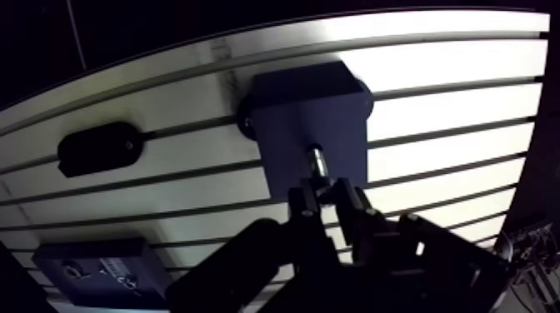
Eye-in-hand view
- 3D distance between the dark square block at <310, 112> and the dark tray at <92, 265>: 39.1cm
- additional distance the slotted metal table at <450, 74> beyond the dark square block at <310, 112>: 5.2cm
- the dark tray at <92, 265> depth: 39.7cm
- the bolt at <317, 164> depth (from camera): 19.6cm
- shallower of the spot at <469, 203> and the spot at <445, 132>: the spot at <445, 132>
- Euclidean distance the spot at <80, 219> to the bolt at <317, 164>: 32.1cm
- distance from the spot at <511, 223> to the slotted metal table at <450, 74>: 219.6cm
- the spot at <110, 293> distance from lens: 43.7cm
